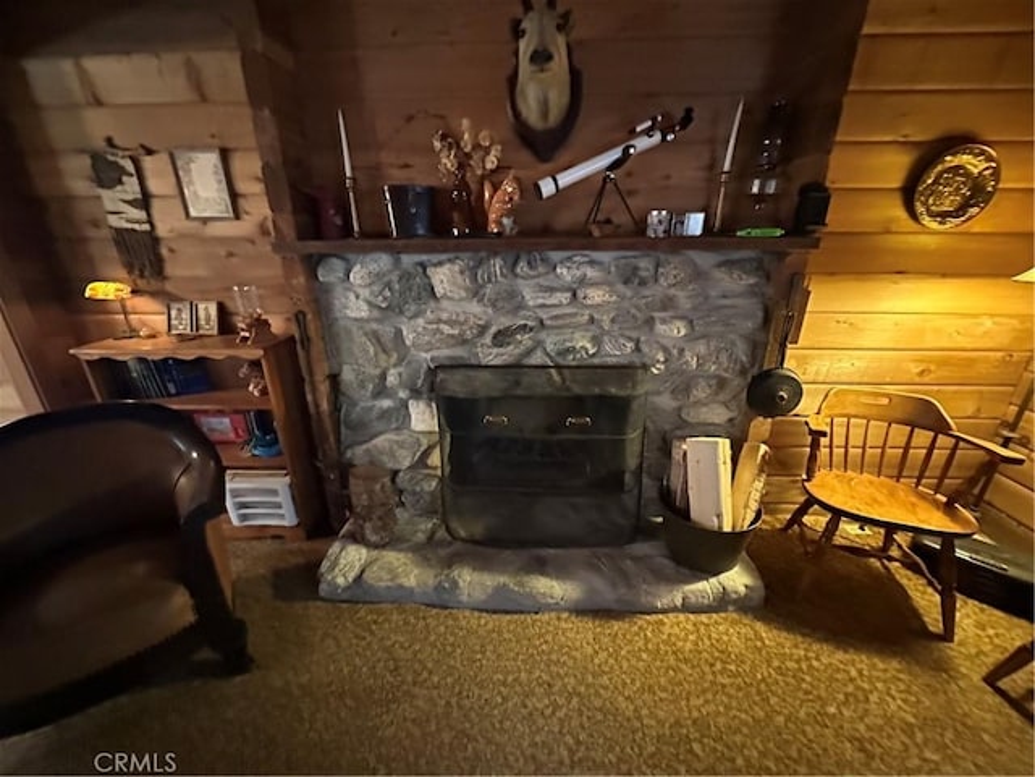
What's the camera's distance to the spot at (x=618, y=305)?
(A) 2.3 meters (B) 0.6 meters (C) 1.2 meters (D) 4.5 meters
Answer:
A
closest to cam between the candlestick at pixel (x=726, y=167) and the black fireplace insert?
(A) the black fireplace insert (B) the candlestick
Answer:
B
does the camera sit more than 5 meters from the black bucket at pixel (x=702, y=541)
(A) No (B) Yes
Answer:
A
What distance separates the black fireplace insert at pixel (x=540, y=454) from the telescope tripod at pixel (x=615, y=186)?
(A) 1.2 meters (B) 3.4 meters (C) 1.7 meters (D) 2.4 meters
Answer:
A
